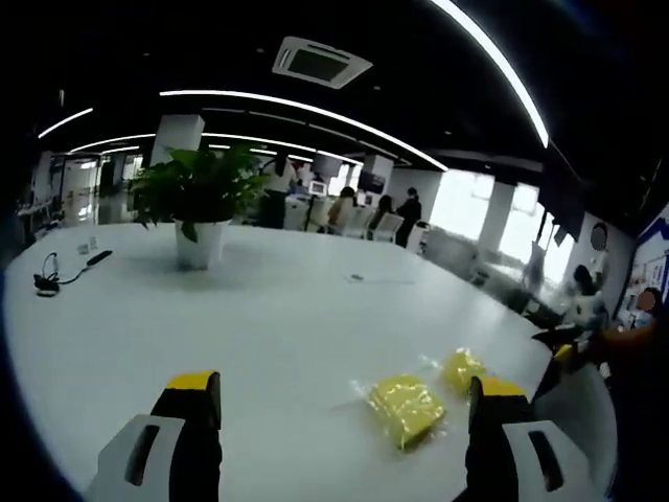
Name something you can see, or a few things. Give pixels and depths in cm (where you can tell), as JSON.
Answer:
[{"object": "white table", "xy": [262, 314], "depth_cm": 39.8}, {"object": "black cable", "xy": [47, 277]}, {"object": "flatter block", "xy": [406, 406], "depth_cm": 22.3}]

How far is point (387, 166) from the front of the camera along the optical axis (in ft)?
19.827

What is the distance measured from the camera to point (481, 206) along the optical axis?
14.102 feet

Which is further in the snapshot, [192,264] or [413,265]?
[413,265]

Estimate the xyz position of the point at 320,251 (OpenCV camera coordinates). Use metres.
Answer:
(-0.102, -0.086, 0.884)

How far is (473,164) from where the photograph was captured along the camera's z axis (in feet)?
14.038

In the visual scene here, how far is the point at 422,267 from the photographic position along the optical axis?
108.2 centimetres

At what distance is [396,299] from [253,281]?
392mm

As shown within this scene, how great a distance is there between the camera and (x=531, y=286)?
844 millimetres

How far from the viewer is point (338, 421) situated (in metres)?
0.225

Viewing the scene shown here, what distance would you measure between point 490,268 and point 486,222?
288.0 cm

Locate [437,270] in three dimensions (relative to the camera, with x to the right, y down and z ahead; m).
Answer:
(0.482, -0.013, 1.099)

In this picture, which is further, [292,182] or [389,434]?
[292,182]

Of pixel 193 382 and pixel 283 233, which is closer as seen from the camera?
pixel 193 382

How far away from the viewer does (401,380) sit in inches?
10.43

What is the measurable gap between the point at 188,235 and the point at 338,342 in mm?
389

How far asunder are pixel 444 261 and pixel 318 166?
252.6cm

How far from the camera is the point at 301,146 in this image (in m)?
5.817
